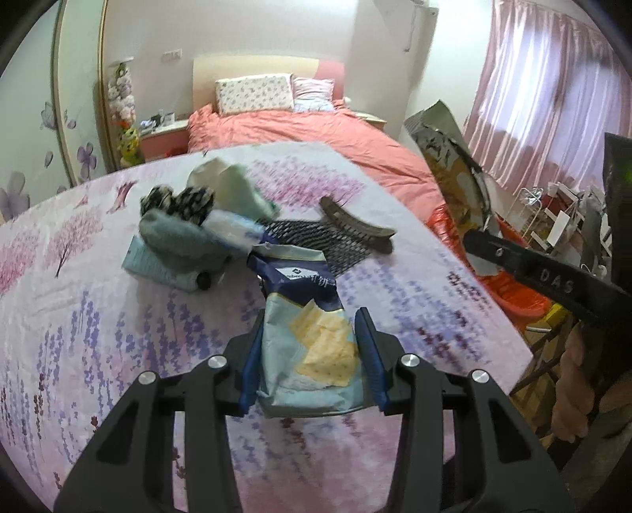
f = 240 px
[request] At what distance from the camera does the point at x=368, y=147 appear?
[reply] 1368 mm, roughly.
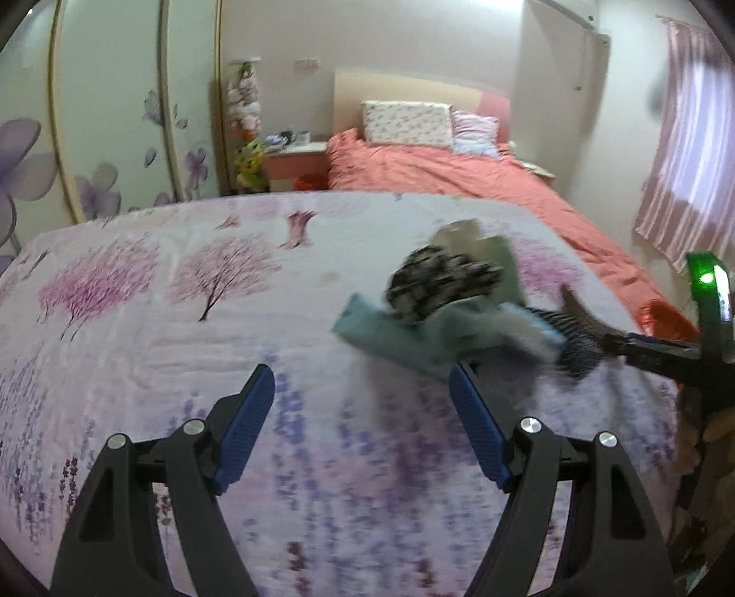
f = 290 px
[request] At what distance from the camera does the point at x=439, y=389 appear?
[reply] 197 mm, roughly.
